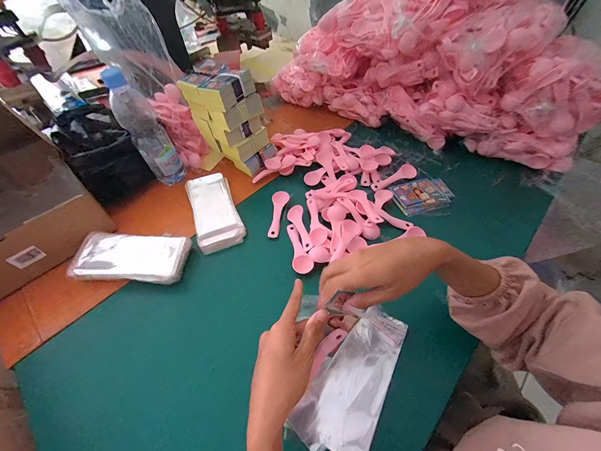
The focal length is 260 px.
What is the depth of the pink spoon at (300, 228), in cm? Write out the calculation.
Edge pixels: (294, 205), (306, 252)
True size across the view ≈ 9.3 cm
Size in pixels = sqrt((306 - 294)^2 + (252 - 205)^2) = 49 px
Depth = focal length * true size / size in pixels = 260 * 9.3 / 49 = 49.3 cm
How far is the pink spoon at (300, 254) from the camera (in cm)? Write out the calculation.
Edge pixels: (287, 226), (311, 271)
True size across the view ≈ 9.3 cm
Size in pixels = sqrt((311 - 287)^2 + (271 - 226)^2) = 51 px
Depth = focal length * true size / size in pixels = 260 * 9.3 / 51 = 47.4 cm
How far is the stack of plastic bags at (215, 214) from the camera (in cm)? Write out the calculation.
Edge pixels: (201, 177), (226, 248)
True size across the view ≈ 16.0 cm
Size in pixels = sqrt((226 - 201)^2 + (248 - 177)^2) = 75 px
Depth = focal length * true size / size in pixels = 260 * 16.0 / 75 = 55.5 cm
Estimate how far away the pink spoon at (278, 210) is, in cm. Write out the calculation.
Edge pixels: (283, 191), (268, 237)
True size across the view ≈ 10.1 cm
Size in pixels = sqrt((283 - 268)^2 + (237 - 191)^2) = 48 px
Depth = focal length * true size / size in pixels = 260 * 10.1 / 48 = 54.7 cm
